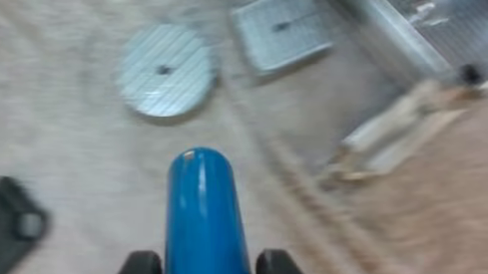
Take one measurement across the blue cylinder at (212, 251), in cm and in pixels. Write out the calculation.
Real size: about 1.6 cm
Opposite edges: (166, 260), (246, 246)
Size in the image = sqrt((246 - 166)^2 + (260 - 246)^2) = 81 px
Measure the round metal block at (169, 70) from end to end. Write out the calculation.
Real size: about 4.9 cm
Opposite edges: (121, 70), (215, 70)
Size in the image = 215 - 121 = 94 px
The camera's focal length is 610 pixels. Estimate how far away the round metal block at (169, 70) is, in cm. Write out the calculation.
Depth = focal length * real size / size in the image = 610 * 4.9 / 94 = 31.8 cm
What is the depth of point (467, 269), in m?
0.313
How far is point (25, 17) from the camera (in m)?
0.352
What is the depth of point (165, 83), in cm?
31.1
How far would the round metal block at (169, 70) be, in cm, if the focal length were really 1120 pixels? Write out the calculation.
Depth = focal length * real size / size in the image = 1120 * 4.9 / 94 = 58.4 cm
